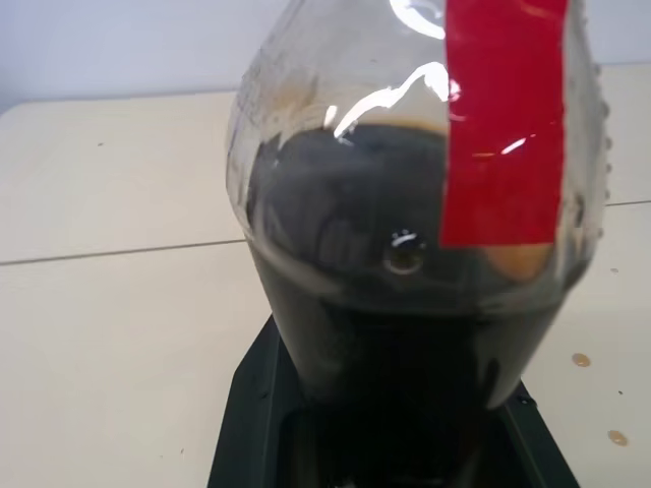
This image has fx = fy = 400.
Measured from the camera, point (296, 407) is 6 centimetres away.
Out of point (275, 357) and point (27, 286), closest to the camera is point (275, 357).
Point (642, 423) is farther from the camera than point (506, 423) by 7 centimetres.
